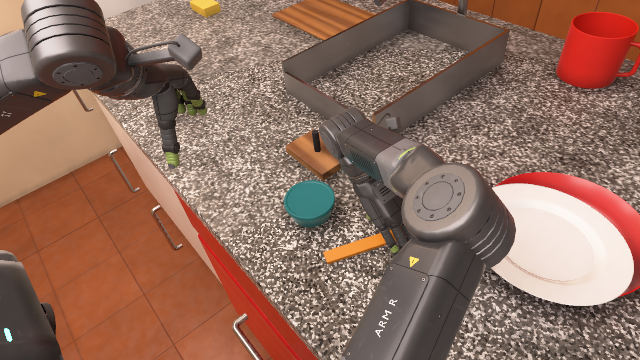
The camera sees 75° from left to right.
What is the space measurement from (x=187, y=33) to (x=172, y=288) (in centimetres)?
105.9

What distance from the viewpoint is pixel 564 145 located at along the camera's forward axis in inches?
36.86

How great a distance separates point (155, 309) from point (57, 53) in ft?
5.242

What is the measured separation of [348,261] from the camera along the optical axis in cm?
77.8

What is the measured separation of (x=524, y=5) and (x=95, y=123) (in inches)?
91.10

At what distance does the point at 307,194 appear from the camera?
85.3 cm

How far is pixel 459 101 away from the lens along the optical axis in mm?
1088

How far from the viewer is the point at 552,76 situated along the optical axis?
3.691 ft

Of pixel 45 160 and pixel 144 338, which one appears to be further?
pixel 45 160

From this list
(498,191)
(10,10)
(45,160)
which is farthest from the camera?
(45,160)

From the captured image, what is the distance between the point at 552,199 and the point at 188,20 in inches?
56.43

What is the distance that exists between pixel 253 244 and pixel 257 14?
42.91 inches

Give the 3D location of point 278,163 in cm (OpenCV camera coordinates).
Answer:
(-9.9, -3.9, 98.9)

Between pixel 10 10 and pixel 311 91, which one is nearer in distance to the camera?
pixel 311 91

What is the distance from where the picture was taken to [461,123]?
3.363ft

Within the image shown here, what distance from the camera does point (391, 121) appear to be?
0.746 meters

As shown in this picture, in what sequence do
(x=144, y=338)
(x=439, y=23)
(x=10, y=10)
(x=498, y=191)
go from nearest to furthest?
(x=498, y=191)
(x=439, y=23)
(x=144, y=338)
(x=10, y=10)

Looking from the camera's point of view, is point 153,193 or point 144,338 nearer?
point 144,338

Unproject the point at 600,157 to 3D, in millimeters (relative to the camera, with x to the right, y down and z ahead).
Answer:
(608, -49, 900)

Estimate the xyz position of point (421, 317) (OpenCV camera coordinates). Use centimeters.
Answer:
(9.3, 12.6, 38.0)

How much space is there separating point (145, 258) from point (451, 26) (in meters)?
1.615

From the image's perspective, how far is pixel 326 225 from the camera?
843 millimetres

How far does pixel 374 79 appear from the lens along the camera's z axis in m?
1.201
